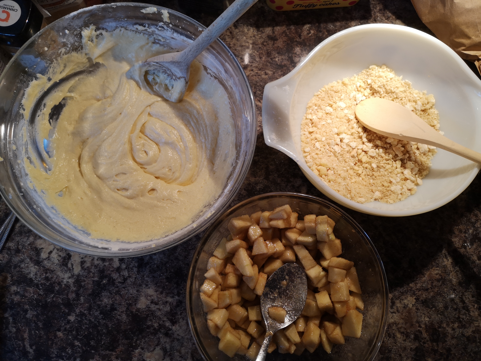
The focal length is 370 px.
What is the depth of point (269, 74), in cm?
40.4
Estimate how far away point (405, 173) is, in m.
0.36
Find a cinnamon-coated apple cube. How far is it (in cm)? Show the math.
Pixel: (352, 324)
Opposite edges: (351, 336), (354, 309)
Size in pixels = √((354 - 351)² + (336 - 309)²) = 27 px
Real size ≈ 2.4 cm
Depth = focal length × real size / size in pixels = 370 × 2.4 / 27 = 32.9 cm
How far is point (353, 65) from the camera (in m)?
0.40
